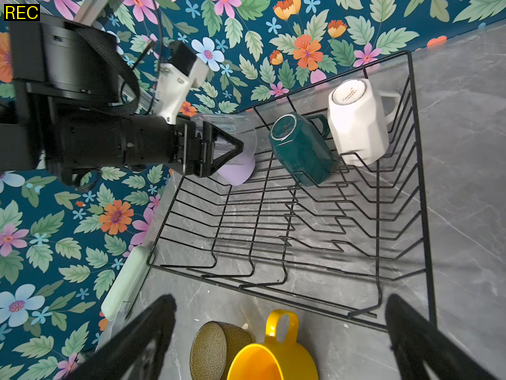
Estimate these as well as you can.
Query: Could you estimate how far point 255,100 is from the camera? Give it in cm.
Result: Roughly 66.8 cm
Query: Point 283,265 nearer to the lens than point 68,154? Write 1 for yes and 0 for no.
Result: 0
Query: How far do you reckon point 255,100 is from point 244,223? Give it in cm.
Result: Roughly 38.4 cm
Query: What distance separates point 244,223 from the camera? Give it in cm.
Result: Roughly 48.6 cm
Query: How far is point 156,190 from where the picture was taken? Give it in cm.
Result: Roughly 85.6 cm
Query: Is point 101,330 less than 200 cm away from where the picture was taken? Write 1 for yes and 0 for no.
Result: 1
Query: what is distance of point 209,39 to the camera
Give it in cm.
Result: Roughly 55.0 cm
